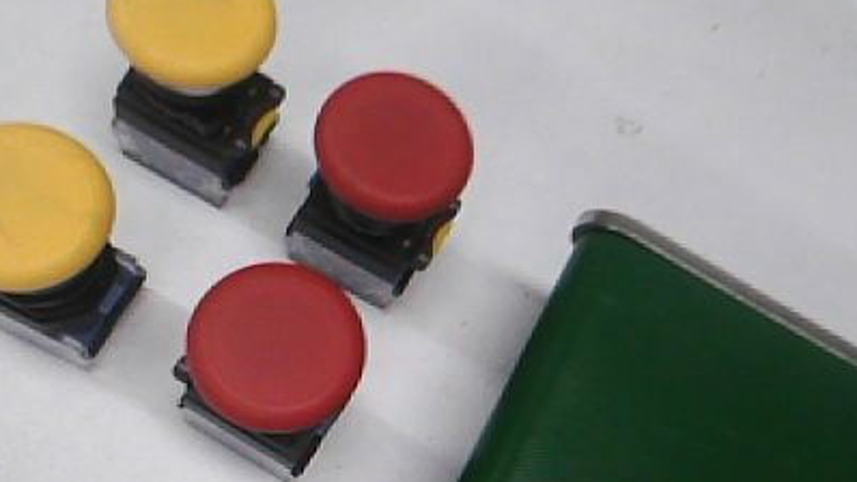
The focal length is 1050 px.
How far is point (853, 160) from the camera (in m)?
0.370
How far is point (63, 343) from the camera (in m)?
0.265
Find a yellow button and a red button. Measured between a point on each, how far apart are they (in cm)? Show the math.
Yellow button: at (16, 203), depth ≈ 22.3 cm
Red button: at (274, 336), depth ≈ 22.6 cm
Offset across the image ≈ 6.0 cm
Depth offset = 22.6 − 22.3 = 0.3 cm
Straight-line distance = √(offset across the image² + depth offset²) = √(6.0² + 0.3²) = 6.0 cm
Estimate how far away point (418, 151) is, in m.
0.248
